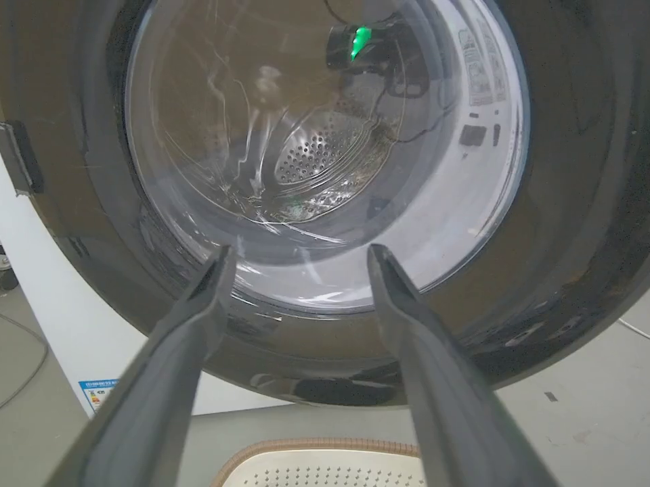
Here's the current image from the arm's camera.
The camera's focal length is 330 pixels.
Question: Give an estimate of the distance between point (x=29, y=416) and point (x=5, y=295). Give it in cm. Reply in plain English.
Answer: The actual distance between point (x=29, y=416) and point (x=5, y=295) is close to 39.3 cm.

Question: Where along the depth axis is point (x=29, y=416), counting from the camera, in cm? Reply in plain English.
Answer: Seen from the camera, point (x=29, y=416) lies at a depth of 52.2 cm.

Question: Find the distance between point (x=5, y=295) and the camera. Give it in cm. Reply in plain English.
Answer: Along the camera's viewing axis, point (x=5, y=295) is 74.3 cm out.

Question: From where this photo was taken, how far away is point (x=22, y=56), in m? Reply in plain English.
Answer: The distance from the camera to point (x=22, y=56) is 0.213 m.

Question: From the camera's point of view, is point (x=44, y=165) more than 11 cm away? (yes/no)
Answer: Yes.

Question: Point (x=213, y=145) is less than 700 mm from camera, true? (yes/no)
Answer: Yes.

